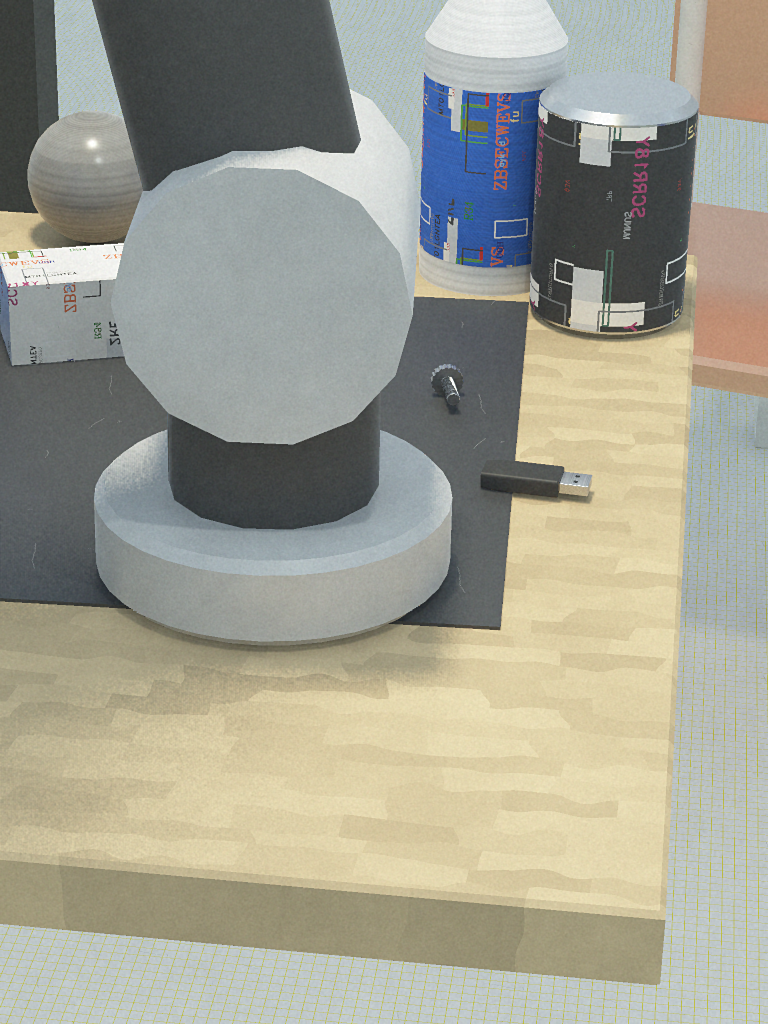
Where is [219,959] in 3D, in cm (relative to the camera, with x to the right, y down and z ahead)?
(-14.7, 39.9, 225.6)

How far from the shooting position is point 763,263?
254.8 cm

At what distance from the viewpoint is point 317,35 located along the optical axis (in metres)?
0.872

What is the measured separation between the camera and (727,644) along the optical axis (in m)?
2.785

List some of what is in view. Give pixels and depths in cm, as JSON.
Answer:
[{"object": "can", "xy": [612, 204], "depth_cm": 116.2}, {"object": "ball", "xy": [85, 177], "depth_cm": 125.5}]

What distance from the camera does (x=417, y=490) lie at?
3.162 feet

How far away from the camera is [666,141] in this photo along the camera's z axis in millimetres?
1155

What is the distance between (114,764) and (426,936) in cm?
12.8

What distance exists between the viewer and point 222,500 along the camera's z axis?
932 mm

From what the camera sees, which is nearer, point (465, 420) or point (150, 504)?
point (150, 504)

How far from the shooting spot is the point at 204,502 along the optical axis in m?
0.936

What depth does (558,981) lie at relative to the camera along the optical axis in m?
2.237

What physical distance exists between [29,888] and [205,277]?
216 millimetres

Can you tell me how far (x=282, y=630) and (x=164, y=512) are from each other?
0.067m

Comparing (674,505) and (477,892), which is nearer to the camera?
(477,892)

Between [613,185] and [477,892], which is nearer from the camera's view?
[477,892]

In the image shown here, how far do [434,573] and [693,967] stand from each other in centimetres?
138.6

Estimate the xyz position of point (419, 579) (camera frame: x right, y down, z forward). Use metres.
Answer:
(0.013, 0.025, 0.942)
